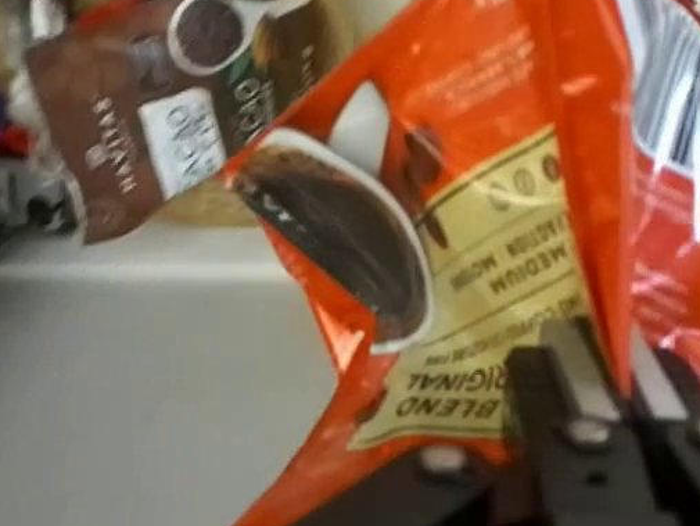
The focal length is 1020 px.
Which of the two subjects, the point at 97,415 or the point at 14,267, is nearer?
the point at 97,415

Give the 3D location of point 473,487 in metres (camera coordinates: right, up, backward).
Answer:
(0.014, -0.026, -0.115)

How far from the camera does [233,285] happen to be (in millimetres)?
749

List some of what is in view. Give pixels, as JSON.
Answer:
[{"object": "packet", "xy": [467, 153]}]

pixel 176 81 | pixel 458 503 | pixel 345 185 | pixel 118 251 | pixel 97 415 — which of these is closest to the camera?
pixel 458 503

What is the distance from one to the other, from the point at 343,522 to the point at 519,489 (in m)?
0.027

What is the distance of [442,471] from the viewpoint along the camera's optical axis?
0.385 ft

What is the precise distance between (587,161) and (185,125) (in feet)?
1.695

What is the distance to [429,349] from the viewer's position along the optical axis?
173 mm

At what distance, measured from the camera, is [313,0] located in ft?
2.063

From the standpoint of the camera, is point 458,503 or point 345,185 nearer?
point 458,503

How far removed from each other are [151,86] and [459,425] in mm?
490

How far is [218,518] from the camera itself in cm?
60.2

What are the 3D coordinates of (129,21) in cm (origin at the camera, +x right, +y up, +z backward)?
(-12.7, 13.9, -59.8)

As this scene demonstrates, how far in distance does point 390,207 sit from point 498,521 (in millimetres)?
67

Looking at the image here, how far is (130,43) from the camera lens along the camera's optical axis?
59.7cm

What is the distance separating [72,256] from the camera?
0.827 m

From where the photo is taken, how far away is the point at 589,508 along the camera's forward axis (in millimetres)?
109
